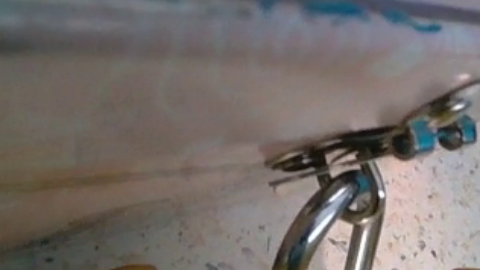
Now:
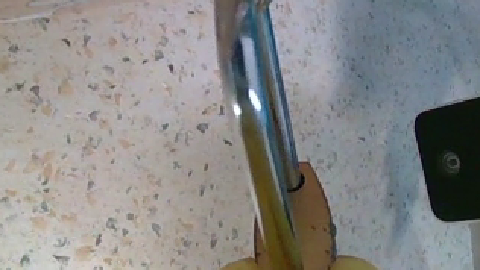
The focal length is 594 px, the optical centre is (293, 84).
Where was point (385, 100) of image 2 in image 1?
out of view
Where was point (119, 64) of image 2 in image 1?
[400, 264]
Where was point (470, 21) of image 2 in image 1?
out of view
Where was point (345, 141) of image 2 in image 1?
out of view
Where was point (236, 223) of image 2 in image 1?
out of view
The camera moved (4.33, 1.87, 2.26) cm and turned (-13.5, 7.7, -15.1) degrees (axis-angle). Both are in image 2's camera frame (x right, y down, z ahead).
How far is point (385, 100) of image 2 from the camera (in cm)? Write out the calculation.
Same point in image 1: out of view, so can't triangulate
Depth ~ 27.5 cm
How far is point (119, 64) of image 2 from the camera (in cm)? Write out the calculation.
Same point in image 1: (400, 264)
Lens distortion: small
With the camera's turn undone = (400, 264) rotated by (13.5, -7.7, 15.1) degrees = (287, 129)
Parallax in x = 287 - 119 = 168 px
Pixels from centre = 287 - 293 = -6 px
Depth = (focal length * move right - pixels from centre * move ahead) / parallax = (594 * 4.33 - (-6) * 2.26) / 168 = (2572.02 - (-13.56)) / 168 = 2585.58 / 168 = 15.4 cm
